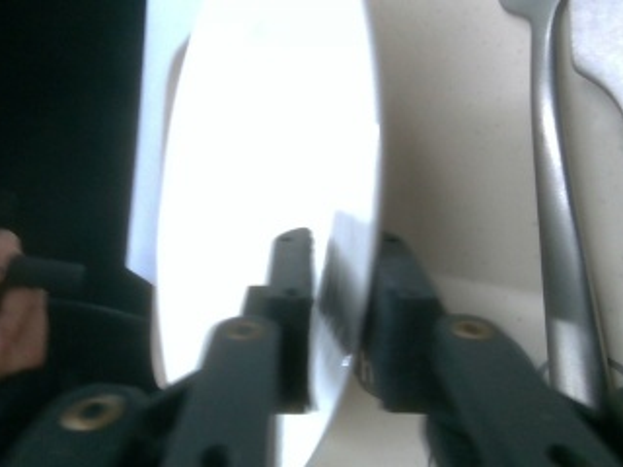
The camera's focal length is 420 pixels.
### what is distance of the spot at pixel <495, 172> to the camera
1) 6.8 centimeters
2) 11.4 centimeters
2

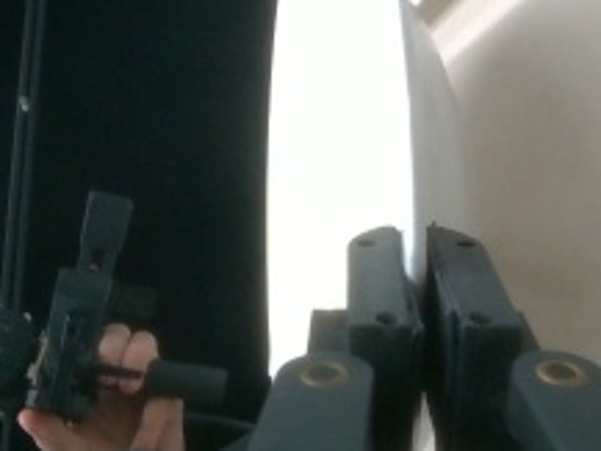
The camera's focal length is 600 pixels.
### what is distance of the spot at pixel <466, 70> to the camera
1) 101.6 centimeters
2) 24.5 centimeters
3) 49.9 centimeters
2

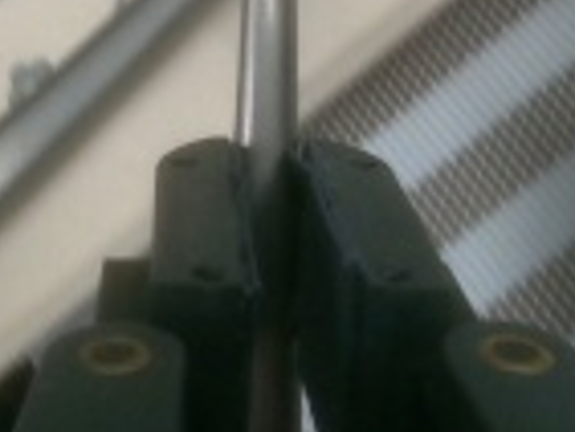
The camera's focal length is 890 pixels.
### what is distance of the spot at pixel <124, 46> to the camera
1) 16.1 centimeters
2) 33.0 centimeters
1

